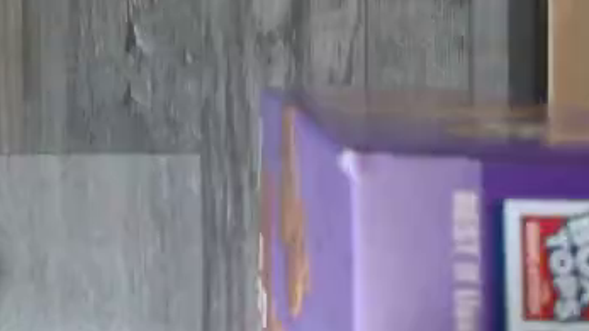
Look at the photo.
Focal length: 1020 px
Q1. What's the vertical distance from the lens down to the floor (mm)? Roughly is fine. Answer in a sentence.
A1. The lens's height over the floor is 464 mm.

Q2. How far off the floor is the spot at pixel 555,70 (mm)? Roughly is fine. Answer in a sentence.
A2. The spot at pixel 555,70 is 68 mm above the floor.

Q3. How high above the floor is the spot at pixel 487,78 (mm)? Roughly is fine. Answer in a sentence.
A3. Relative to the floor, the height of the spot at pixel 487,78 is 0 mm.

